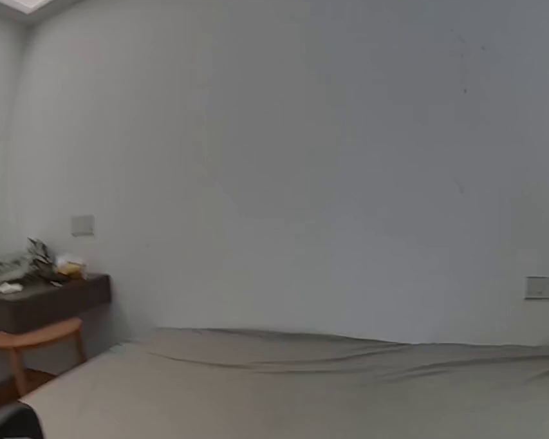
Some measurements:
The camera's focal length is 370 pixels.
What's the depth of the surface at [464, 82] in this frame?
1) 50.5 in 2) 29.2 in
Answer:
1
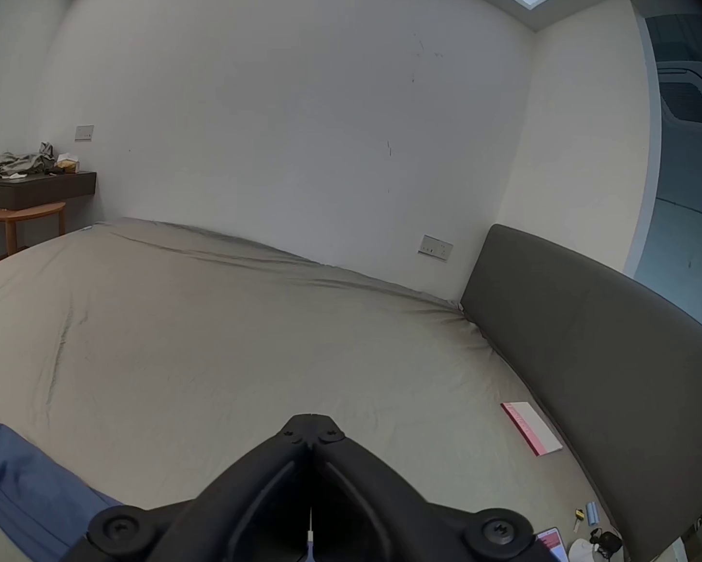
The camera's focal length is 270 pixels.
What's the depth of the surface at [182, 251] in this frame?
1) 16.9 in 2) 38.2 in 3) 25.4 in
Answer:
2
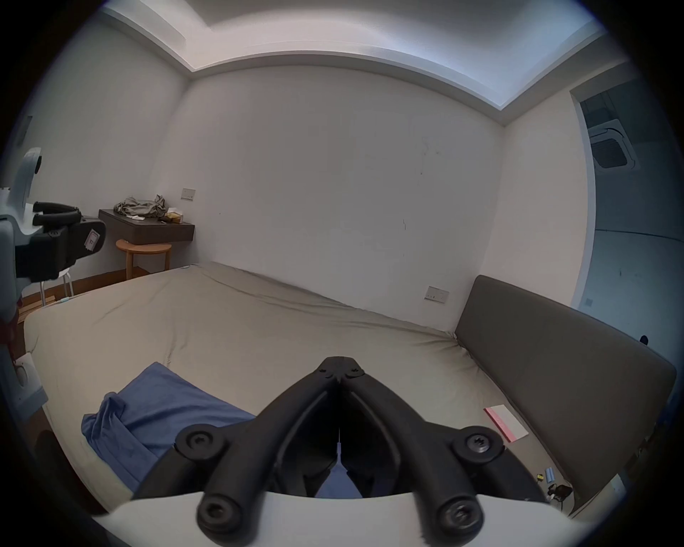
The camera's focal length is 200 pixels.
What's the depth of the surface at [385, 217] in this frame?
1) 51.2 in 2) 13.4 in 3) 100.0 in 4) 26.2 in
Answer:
1
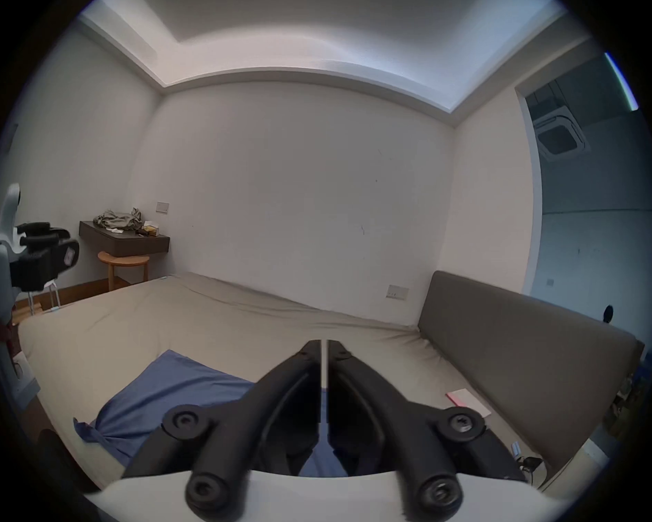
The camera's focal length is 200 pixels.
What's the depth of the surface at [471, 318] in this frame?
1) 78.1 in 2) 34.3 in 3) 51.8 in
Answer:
2
